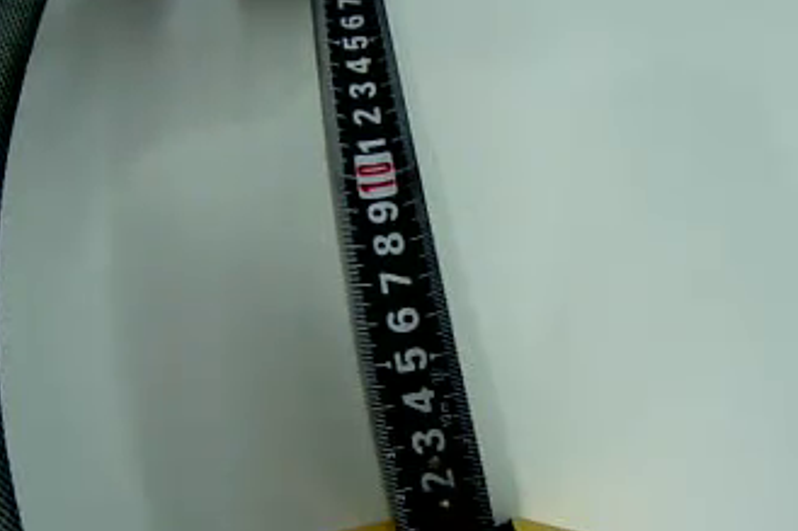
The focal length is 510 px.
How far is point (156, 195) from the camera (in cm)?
15.2
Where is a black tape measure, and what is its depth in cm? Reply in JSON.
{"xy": [423, 432], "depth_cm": 11.6}
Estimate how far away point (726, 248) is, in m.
0.14
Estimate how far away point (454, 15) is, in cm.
15.8
